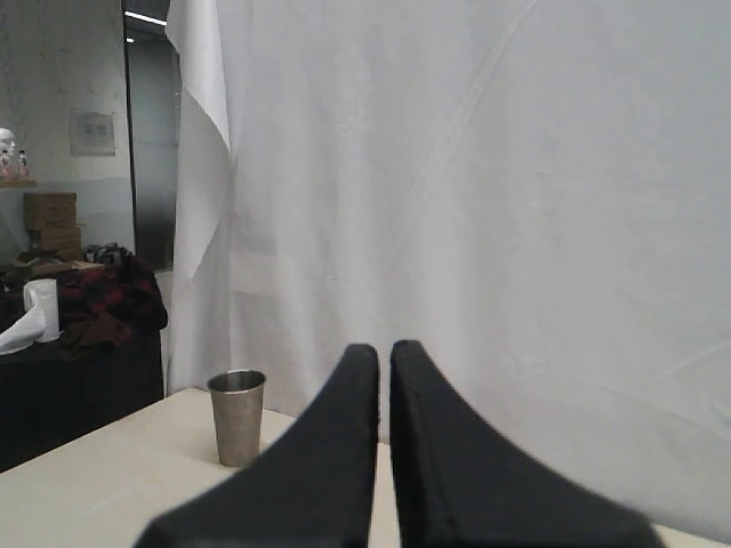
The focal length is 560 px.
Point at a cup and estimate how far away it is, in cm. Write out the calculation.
Location: (237, 417)
Edges: (214, 418), (262, 418)
Span in pixels = 262 - 214 = 48 px
Real span: about 7.2 cm
Distance from the camera = focal length * real span / span in pixels = 560 * 7.2 / 48 = 84.0 cm
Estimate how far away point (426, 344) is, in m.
0.883
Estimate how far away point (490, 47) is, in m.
0.767
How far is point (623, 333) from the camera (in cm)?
73.3
